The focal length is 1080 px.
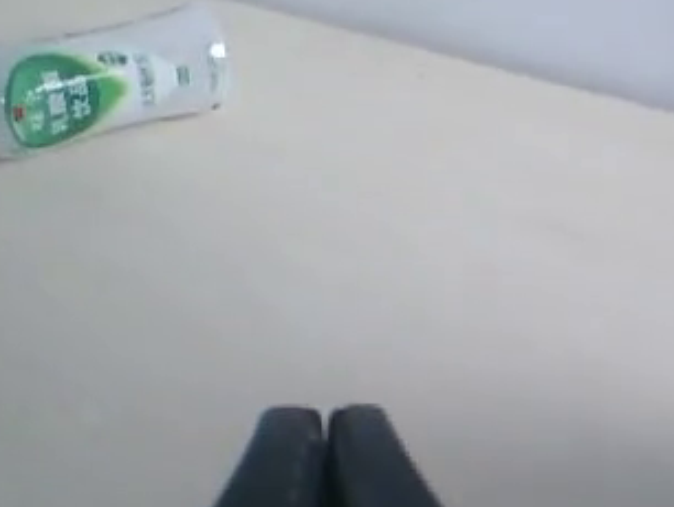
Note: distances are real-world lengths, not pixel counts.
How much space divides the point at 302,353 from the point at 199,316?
0.184 ft

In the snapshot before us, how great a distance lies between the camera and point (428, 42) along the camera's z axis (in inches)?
28.96

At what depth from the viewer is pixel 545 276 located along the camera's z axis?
0.588 m

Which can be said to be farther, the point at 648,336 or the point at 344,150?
the point at 344,150

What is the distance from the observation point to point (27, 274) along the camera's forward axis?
555mm

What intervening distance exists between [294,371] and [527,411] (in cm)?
11.2

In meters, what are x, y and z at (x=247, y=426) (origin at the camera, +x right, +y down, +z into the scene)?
(-0.041, 0.079, 0.500)

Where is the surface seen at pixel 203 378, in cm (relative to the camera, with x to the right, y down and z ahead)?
(-6.3, 5.9, 51.7)

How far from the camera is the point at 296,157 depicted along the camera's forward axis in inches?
25.01

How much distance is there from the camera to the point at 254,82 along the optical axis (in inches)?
26.86

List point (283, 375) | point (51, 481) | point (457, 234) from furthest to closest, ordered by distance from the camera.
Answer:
point (457, 234), point (283, 375), point (51, 481)

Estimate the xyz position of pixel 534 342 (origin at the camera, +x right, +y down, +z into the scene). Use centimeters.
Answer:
(9.9, 4.5, 55.3)

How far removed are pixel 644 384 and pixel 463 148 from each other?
18.7cm

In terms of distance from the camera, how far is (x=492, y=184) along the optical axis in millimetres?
637

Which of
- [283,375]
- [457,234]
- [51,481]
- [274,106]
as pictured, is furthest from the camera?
[274,106]

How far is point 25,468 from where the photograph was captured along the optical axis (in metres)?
0.474

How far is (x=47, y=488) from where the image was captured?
468 millimetres

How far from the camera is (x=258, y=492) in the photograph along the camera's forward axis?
0.096 m

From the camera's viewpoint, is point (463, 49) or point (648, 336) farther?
point (463, 49)

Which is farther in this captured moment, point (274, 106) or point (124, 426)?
point (274, 106)

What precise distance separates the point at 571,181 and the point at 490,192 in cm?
5.3

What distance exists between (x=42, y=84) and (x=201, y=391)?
0.199m

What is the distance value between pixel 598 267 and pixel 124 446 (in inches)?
10.69
